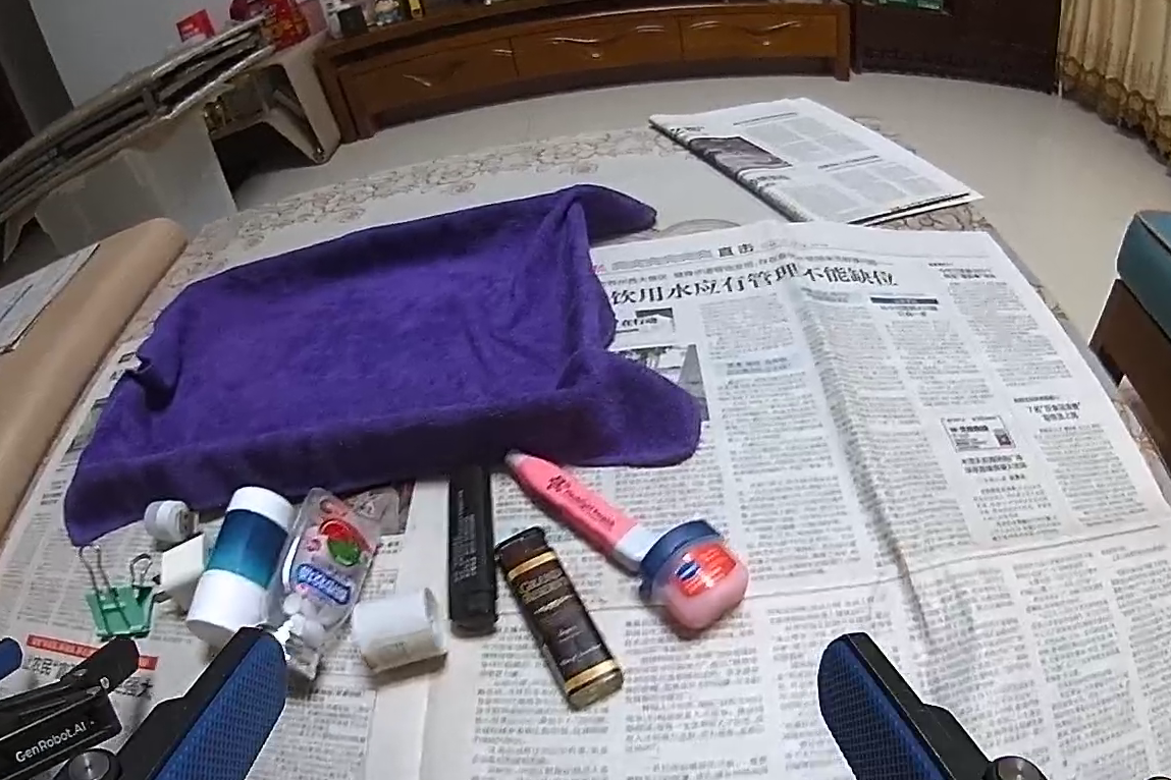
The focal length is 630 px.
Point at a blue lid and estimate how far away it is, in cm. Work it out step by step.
Location: (695, 531)
Opposite edges: (641, 573), (709, 523)
Size in the image = √((709 - 641)² + (573 - 523)²) = 84 px
Real size ≈ 3.4 cm
Depth = focal length · real size / size in the image = 630 · 3.4 / 84 = 25.5 cm
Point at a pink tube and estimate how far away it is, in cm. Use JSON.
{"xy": [588, 512], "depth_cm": 26.7}
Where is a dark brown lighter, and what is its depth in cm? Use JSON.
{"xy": [582, 663], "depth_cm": 22.6}
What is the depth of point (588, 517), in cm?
26.6
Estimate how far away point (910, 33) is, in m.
1.633
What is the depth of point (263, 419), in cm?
36.3
